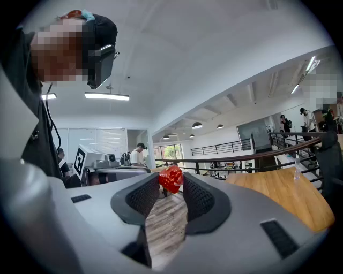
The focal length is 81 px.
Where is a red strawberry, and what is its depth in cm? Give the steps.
Position in the image: (171, 178)
Opposite edges: (161, 171), (182, 185)
Size in pixels = √((182 - 161)² + (185 - 171)²) = 25 px
Real size ≈ 3.1 cm
Depth = focal length · real size / size in pixels = 81 · 3.1 / 25 = 10.0 cm
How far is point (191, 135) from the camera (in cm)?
512.9
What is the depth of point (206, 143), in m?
4.937
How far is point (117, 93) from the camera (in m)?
1.774
